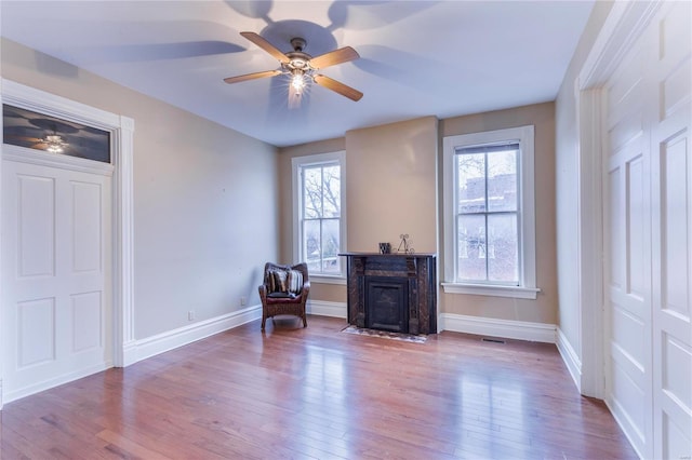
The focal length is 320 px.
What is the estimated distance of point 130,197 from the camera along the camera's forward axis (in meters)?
3.32

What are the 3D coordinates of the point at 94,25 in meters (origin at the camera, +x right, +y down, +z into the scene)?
(-1.82, -1.48, 2.35)

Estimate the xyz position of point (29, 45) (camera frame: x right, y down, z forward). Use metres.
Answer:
(-2.52, -1.47, 2.59)

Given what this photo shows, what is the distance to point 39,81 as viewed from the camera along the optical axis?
2.69 meters

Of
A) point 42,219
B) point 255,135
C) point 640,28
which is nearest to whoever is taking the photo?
point 640,28

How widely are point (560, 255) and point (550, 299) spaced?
619mm

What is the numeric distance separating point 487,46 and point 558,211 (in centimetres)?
195

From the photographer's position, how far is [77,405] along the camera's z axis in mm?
2461

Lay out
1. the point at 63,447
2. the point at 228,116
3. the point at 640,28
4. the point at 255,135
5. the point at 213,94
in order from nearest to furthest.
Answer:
the point at 640,28 < the point at 63,447 < the point at 213,94 < the point at 228,116 < the point at 255,135

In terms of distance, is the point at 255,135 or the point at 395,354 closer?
the point at 395,354

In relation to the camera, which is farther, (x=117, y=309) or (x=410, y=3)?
(x=117, y=309)

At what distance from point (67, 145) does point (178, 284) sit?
5.78 feet

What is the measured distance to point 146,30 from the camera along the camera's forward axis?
2.40m

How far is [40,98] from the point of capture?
2.68 metres

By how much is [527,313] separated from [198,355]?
379cm

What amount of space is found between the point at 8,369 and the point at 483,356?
4128mm

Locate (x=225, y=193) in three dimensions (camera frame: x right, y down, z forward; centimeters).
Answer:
(-168, -50, 451)

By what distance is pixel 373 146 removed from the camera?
180 inches

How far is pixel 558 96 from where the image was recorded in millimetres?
3488

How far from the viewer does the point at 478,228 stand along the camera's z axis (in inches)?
164

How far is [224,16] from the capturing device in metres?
2.23

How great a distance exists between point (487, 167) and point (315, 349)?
3.05 m

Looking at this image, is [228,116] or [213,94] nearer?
[213,94]
